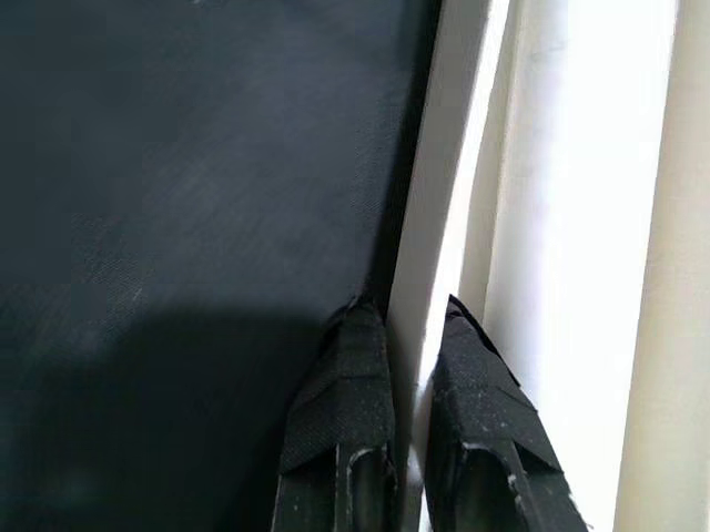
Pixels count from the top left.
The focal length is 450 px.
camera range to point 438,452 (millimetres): 67
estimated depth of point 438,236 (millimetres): 81
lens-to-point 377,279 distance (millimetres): 106
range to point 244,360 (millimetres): 98
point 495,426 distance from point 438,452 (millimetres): 10
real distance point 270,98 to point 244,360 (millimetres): 61
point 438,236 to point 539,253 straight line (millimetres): 35
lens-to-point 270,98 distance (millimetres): 106
